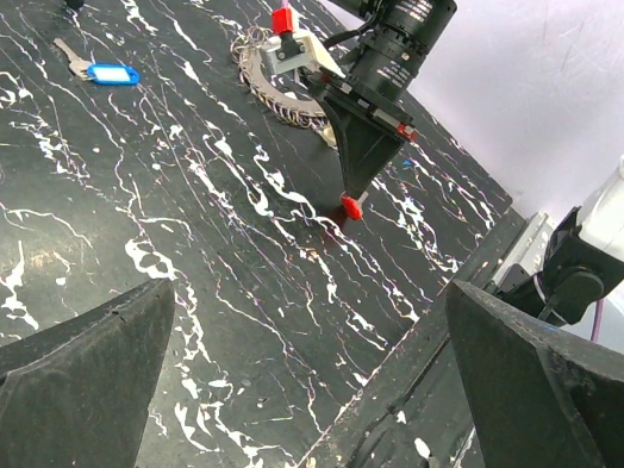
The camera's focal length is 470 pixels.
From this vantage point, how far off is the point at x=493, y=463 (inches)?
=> Approximately 4.4 in.
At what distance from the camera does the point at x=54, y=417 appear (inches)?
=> Maybe 3.2 in.
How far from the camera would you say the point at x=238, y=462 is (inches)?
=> Its depth is about 11.8 in.
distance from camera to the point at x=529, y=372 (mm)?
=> I'd say 93 mm.
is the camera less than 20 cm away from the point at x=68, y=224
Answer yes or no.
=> No.
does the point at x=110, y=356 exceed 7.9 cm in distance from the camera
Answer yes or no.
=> Yes.
